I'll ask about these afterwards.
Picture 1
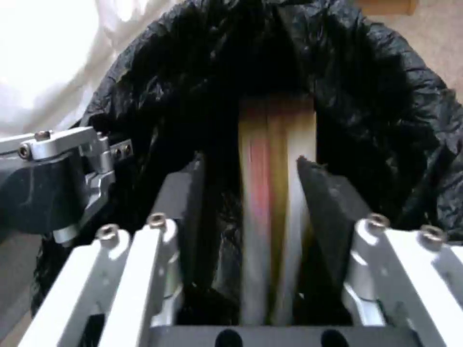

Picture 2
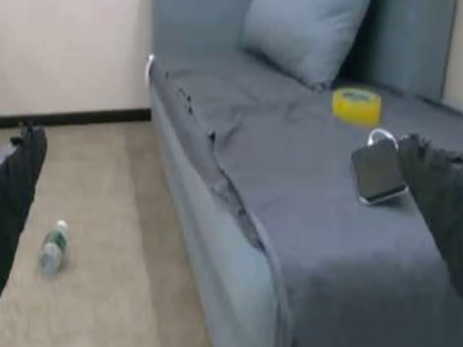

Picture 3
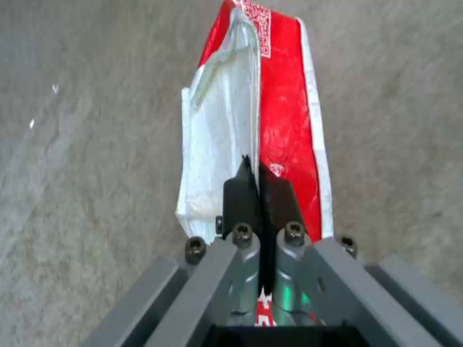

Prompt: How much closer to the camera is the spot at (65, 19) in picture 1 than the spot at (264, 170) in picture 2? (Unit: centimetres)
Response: 41.0

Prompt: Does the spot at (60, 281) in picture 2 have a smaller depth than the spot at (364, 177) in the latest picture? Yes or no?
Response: No

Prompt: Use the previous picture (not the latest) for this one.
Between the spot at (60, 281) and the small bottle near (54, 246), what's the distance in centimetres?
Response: 7.2

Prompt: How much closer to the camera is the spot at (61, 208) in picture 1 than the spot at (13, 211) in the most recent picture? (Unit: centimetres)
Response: 8.7

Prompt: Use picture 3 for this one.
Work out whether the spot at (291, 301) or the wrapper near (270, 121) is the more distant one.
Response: wrapper near (270, 121)

